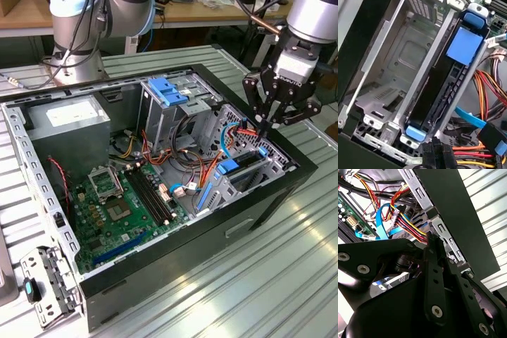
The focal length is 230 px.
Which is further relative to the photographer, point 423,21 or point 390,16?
point 423,21

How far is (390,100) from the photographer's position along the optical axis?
0.263 meters

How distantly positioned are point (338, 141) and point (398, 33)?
0.200 m

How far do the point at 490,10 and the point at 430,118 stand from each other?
19.6 centimetres

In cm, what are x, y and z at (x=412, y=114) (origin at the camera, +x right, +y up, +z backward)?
(-0.8, -2.6, -19.5)

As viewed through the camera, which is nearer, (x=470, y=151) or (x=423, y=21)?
(x=470, y=151)

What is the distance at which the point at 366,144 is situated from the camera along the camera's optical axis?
18.6 cm

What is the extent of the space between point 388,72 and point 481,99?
0.477 feet

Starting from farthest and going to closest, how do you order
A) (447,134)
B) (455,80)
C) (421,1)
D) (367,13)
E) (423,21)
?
(423,21)
(447,134)
(421,1)
(455,80)
(367,13)

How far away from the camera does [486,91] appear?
0.297 m

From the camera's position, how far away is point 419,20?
33.1 centimetres

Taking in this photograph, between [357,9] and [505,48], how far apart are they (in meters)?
0.231

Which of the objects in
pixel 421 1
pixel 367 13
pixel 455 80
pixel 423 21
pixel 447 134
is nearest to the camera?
pixel 367 13

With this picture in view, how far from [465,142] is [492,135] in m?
0.140

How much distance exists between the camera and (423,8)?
0.832 feet

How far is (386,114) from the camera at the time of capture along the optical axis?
0.220m

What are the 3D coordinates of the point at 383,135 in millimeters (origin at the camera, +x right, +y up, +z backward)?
(-33, -43, -196)

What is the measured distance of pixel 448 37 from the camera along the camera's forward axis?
18.7 centimetres

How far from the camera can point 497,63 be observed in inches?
12.12

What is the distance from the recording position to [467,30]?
178mm

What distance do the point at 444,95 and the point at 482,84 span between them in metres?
0.115

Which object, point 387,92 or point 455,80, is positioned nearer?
point 455,80

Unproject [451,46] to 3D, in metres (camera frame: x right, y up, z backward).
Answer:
(0.024, 0.031, -0.181)
